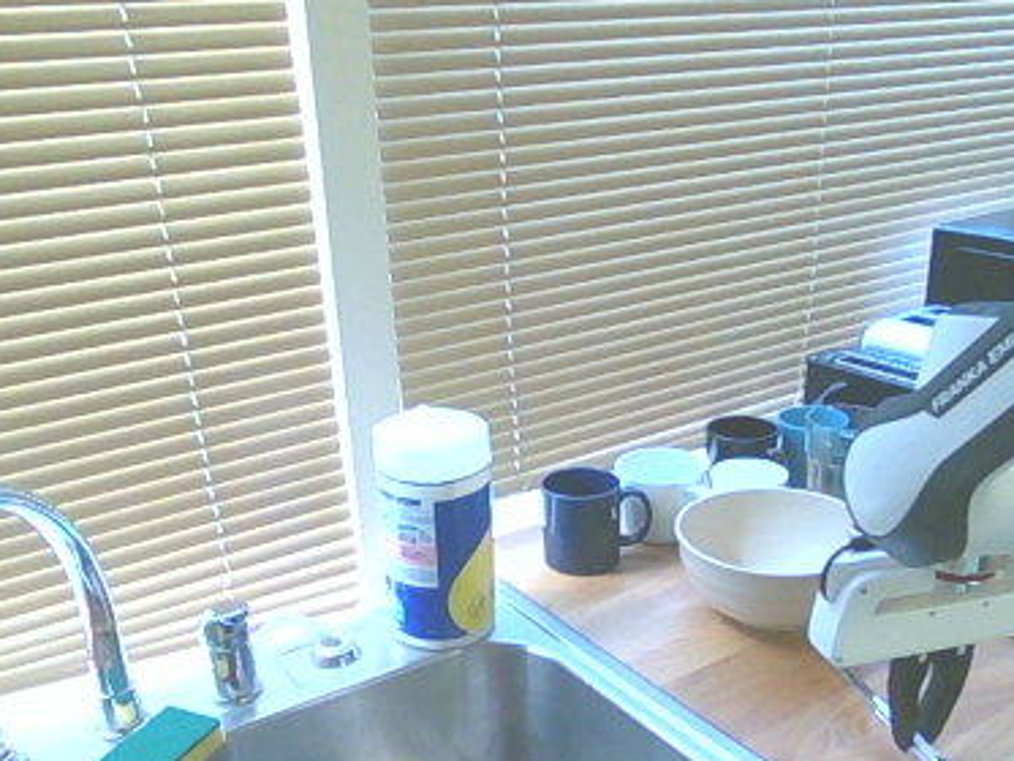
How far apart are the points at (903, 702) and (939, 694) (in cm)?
3.9
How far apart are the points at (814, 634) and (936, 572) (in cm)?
9.4
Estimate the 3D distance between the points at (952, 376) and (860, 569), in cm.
21.4
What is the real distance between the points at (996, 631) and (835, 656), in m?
0.131
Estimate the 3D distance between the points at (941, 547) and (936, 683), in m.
0.269
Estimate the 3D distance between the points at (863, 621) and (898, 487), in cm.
18.2
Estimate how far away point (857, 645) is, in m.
0.763
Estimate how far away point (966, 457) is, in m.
0.560
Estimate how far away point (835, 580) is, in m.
0.753
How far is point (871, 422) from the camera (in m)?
0.635
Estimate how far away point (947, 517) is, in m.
0.588
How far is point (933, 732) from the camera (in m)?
0.839
